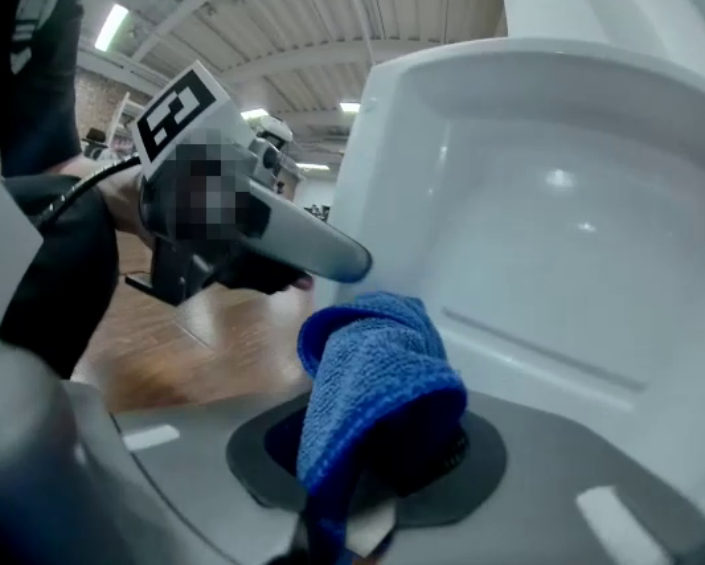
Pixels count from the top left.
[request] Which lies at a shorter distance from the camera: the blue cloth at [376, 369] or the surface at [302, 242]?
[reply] the blue cloth at [376, 369]
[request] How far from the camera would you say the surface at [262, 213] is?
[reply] roughly 8.7 cm
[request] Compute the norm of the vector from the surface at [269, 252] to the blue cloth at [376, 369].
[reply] roughly 7.2 cm
